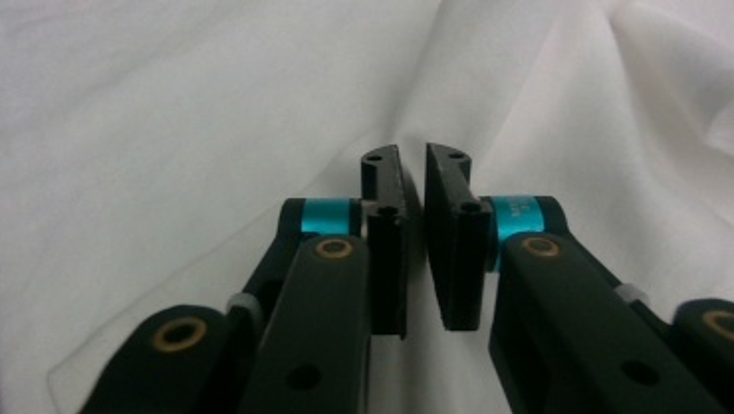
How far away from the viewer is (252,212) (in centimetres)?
11.4

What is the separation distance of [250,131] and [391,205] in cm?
6.2

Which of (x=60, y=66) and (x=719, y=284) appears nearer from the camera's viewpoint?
(x=719, y=284)

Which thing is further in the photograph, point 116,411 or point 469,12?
point 469,12

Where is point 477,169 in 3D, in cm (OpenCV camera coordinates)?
(2.7, -0.9, 10.7)

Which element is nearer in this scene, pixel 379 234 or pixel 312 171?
pixel 379 234

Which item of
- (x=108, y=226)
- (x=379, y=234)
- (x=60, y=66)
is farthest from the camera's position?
(x=60, y=66)

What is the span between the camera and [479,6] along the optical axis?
13.0 centimetres

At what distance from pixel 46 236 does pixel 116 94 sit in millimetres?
46

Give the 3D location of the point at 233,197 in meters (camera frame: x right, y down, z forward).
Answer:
(-0.036, -0.003, 0.116)

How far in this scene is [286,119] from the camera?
12.5 centimetres

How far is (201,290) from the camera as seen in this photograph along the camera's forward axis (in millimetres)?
100

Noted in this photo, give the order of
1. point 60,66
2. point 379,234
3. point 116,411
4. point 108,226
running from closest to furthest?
point 116,411 < point 379,234 < point 108,226 < point 60,66

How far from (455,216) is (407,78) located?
65 mm

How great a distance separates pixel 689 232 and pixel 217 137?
122 millimetres

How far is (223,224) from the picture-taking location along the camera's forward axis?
113 millimetres

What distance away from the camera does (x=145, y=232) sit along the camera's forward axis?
0.371 ft

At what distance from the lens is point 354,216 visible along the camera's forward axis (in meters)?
0.083

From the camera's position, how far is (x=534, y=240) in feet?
0.239

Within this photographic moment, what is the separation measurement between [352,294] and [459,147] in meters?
0.061

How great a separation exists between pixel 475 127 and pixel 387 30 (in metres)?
0.050

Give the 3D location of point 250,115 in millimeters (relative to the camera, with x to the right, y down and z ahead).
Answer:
(-34, -27, 126)

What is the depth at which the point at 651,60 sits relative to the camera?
4.74 inches
